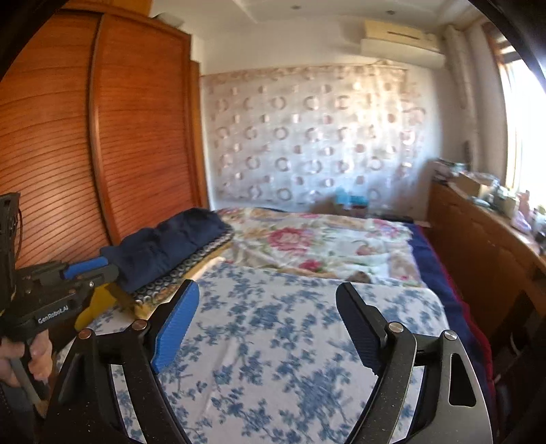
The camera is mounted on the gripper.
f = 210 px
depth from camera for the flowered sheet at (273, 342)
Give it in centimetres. 29.1 centimetres.
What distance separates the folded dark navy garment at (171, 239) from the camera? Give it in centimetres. 38.3 centimetres.
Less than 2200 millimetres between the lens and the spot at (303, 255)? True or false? True.
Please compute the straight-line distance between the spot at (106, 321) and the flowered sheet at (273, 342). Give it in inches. 13.4 inches.
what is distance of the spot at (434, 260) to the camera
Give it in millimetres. 823 millimetres.
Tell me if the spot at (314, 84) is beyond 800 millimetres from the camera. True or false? True.
